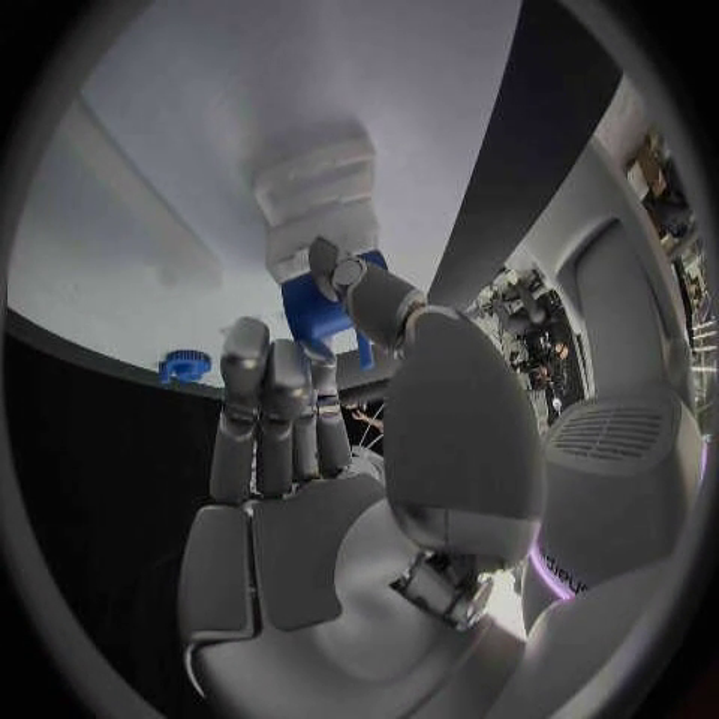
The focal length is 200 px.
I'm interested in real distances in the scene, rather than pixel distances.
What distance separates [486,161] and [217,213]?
15.5 cm

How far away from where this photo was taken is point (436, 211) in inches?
4.51

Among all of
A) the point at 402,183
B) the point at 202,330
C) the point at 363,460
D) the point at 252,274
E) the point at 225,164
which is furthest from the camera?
the point at 363,460

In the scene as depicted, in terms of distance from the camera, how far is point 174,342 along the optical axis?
0.169 metres

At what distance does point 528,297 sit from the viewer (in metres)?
1.459

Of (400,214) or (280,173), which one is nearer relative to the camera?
(280,173)

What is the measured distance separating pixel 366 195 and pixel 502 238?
0.151 meters

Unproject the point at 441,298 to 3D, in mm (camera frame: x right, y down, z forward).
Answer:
(112, -62, 242)

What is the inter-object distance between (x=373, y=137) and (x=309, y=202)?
0.132ft

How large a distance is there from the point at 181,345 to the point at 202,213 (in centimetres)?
16.3

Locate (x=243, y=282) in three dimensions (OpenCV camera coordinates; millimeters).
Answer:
(-84, -46, 134)

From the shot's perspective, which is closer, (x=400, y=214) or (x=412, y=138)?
(x=412, y=138)

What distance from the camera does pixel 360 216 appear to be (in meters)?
0.100

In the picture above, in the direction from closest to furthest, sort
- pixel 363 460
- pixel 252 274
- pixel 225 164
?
pixel 225 164 < pixel 252 274 < pixel 363 460

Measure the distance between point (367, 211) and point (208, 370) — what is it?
25.2 centimetres

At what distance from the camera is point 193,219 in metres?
0.077

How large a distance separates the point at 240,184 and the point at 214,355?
21.2 centimetres

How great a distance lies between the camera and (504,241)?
0.501 feet

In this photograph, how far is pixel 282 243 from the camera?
0.108 m

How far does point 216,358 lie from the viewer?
237 mm

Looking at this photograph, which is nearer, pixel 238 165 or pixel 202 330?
pixel 238 165

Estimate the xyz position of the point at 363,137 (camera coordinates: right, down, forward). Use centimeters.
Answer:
(0.4, -7.9, 6.9)

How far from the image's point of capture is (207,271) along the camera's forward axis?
112 mm
